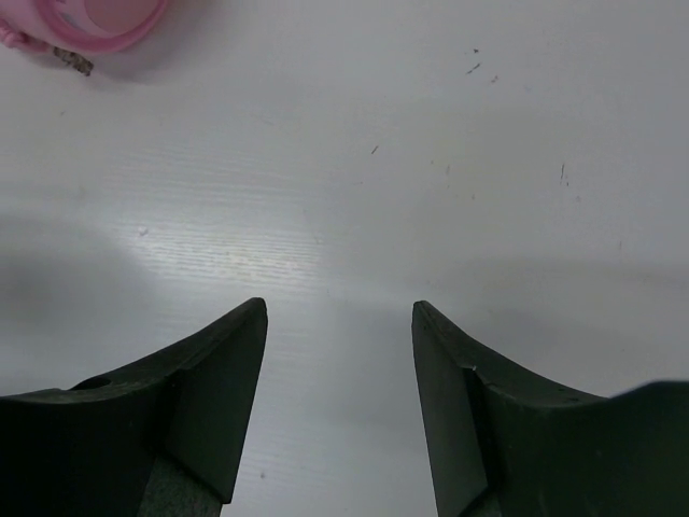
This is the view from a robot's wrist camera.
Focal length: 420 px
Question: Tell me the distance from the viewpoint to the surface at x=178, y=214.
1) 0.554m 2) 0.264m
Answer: 2)

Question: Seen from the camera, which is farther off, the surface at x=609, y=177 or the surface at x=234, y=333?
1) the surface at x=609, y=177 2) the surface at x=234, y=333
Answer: 1)

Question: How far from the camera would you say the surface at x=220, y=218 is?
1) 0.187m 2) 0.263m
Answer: 2)

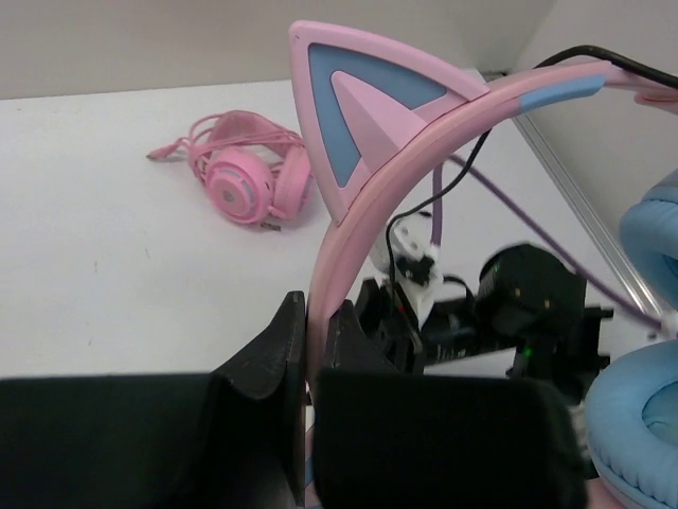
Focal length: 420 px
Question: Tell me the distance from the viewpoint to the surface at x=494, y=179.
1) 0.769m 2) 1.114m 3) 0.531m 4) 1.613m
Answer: 1)

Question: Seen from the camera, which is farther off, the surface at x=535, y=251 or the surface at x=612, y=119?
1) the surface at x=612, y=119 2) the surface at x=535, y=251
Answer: 1)

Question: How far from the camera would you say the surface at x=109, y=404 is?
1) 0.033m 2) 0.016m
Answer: 1)

